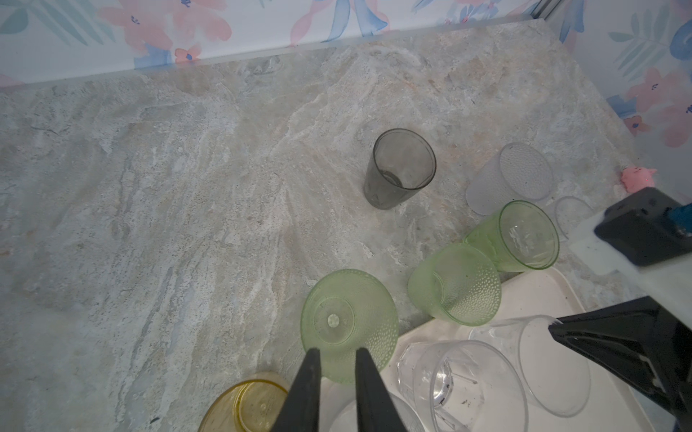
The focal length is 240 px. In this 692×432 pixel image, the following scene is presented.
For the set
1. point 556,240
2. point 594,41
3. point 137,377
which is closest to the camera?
point 137,377

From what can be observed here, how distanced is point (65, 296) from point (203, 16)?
362 millimetres

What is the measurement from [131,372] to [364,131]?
0.38m

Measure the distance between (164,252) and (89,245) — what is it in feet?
0.25

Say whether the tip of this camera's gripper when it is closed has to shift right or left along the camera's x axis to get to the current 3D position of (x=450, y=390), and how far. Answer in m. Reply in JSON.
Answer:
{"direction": "right", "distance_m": 0.124}

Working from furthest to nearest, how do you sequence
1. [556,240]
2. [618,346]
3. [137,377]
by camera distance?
[556,240], [137,377], [618,346]

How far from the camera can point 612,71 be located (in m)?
0.51

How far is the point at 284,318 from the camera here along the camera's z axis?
272 mm

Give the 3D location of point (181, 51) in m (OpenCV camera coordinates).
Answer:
(-0.238, -0.237, 0.363)

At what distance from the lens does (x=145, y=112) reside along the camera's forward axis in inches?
12.66

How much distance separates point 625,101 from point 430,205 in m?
0.54

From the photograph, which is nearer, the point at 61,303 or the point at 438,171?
the point at 61,303

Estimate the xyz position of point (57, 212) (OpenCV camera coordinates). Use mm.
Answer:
(-313, -9, 268)

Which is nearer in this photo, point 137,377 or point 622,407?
point 137,377

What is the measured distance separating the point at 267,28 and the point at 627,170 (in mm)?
651

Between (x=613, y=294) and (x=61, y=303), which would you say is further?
(x=613, y=294)

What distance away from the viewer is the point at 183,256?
0.28m

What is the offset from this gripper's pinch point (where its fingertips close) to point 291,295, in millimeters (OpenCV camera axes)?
(-57, 30, 187)

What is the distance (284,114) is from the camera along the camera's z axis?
0.36 meters

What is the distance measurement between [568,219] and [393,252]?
11.96 inches

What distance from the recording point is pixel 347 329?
189 millimetres

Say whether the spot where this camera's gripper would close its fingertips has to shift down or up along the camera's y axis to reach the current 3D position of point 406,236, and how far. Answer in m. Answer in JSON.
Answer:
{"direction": "up", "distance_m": 0.030}

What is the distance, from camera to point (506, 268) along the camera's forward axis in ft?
0.92

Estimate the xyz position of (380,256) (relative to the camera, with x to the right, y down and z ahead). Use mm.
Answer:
(50, 43, 314)

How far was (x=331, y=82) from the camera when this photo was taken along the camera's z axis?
0.39 m

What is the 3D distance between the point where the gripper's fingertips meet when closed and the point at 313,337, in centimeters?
9.4

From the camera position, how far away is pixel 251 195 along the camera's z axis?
310 millimetres
